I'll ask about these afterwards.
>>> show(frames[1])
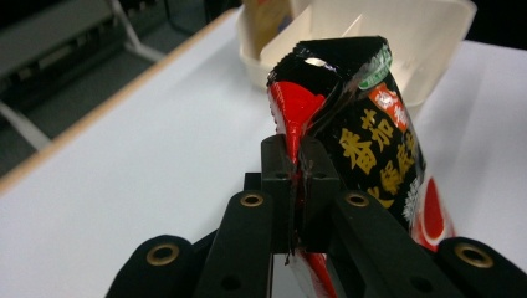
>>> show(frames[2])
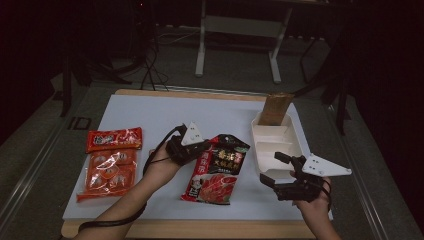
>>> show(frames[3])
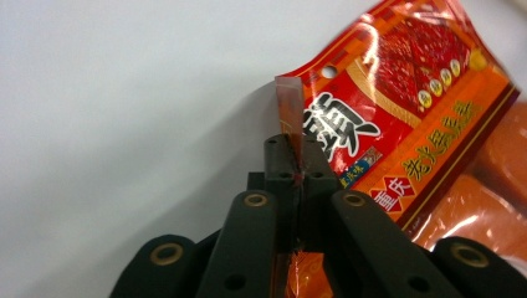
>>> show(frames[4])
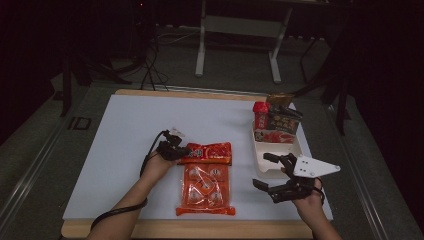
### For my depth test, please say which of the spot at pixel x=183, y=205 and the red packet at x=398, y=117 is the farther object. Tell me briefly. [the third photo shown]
The red packet at x=398, y=117, by depth.

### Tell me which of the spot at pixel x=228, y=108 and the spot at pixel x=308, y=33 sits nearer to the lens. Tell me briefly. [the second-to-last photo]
The nearer one is the spot at pixel x=228, y=108.

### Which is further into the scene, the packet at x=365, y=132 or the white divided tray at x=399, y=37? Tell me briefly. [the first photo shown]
The white divided tray is farther.

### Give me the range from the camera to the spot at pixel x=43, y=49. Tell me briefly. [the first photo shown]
Its depth is about 134.9 centimeters.

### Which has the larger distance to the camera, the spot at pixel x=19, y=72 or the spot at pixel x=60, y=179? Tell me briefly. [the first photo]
The more distant is the spot at pixel x=19, y=72.

